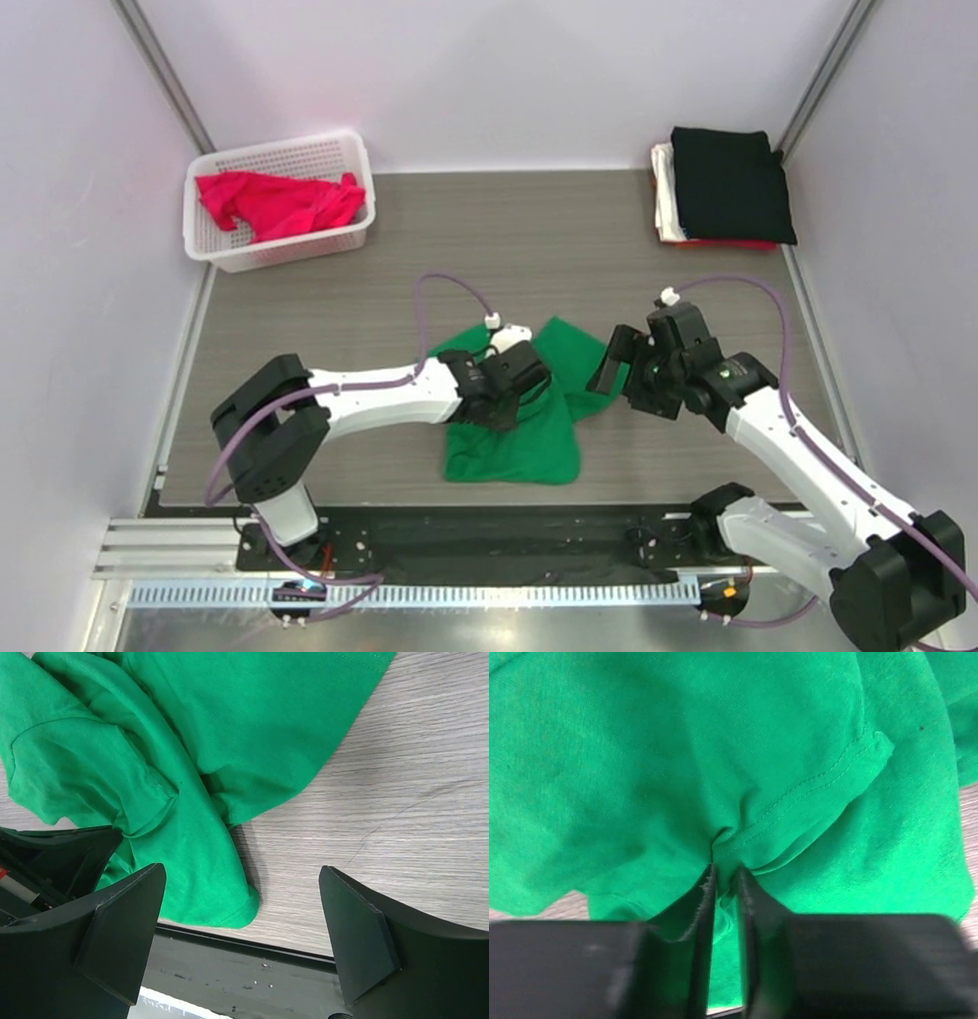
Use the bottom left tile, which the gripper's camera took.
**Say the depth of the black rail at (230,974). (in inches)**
13.2 inches.

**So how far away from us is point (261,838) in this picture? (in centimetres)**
24.8 centimetres.

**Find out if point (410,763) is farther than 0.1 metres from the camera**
Yes.

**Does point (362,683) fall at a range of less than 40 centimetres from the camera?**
Yes.

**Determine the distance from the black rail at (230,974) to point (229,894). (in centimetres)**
13.0 centimetres.

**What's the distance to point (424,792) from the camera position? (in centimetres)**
18.3 centimetres.

